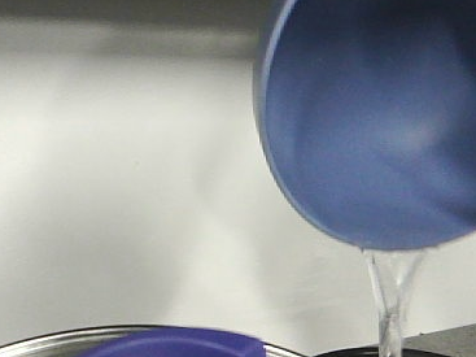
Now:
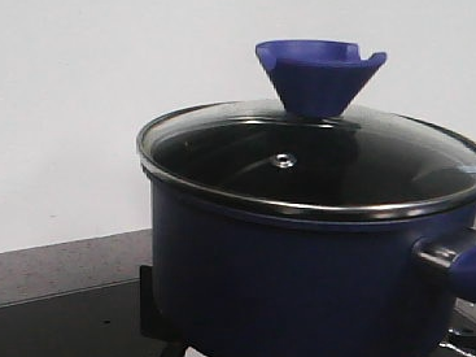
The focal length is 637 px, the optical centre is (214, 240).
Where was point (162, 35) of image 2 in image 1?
[227, 190]
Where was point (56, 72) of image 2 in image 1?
[106, 231]
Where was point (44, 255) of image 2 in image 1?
out of view
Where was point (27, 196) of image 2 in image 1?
out of view
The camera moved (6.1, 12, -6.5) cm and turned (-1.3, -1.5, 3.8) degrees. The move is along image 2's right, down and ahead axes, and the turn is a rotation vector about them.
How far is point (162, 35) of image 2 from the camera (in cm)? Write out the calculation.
In image 1: (227, 190)
Lens distortion: small
Corrected for the turn = (227, 190) rotated by (1.3, 1.5, -3.8) degrees = (240, 174)
Shift in y = 174 - 35 = 139 px
Pixels from centre = 174 - 240 = -66 px
Depth = (focal length * move down - pixels from centre * move ahead) / shift = (637 * 12 - (-66) * (-6.5)) / 139 = (7644 - 429) / 139 = 7215 / 139 = 51.9 cm
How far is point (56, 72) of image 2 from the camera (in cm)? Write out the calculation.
In image 1: (106, 231)
Lens distortion: small
Corrected for the turn = (106, 231) rotated by (1.3, 1.5, -3.8) degrees = (122, 223)
Shift in y = 223 - 72 = 151 px
Pixels from centre = 223 - 240 = -17 px
Depth = (focal length * move down - pixels from centre * move ahead) / shift = (637 * 12 - (-17) * (-6.5)) / 151 = (7644 - 110.5) / 151 = 7533.5 / 151 = 49.9 cm
